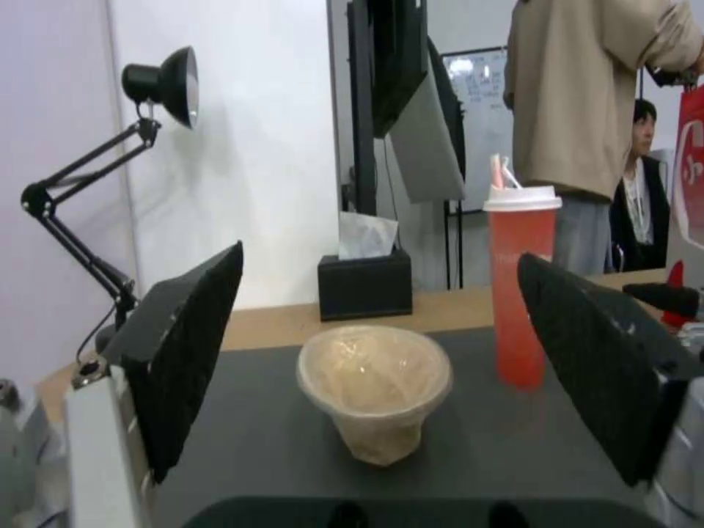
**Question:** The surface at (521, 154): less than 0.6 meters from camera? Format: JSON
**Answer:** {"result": false}

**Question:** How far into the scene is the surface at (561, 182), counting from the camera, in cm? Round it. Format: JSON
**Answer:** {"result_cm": 117}

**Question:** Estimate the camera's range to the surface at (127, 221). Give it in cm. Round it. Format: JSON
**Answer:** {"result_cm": 88}

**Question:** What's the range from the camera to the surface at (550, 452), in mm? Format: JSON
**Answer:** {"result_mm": 342}

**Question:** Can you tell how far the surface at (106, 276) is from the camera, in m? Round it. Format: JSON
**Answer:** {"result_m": 0.73}

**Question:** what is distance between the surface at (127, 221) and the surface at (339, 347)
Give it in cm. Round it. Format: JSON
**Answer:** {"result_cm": 71}

